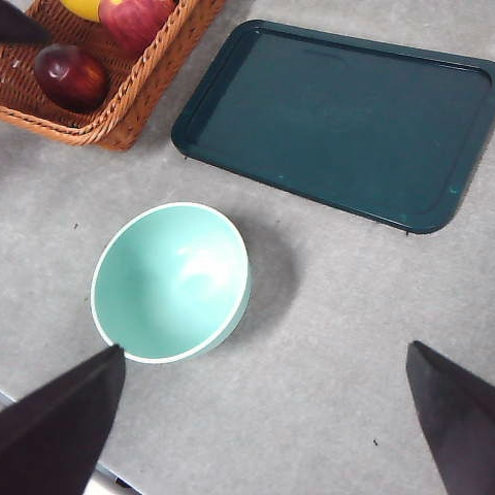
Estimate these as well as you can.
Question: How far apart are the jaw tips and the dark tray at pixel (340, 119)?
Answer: 32cm

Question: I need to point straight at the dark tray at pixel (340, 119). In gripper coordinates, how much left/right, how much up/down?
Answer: right by 7cm; up by 3cm

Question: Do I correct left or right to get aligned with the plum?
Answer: left

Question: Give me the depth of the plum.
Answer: 45cm

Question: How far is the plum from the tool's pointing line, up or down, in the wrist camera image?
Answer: up by 6cm

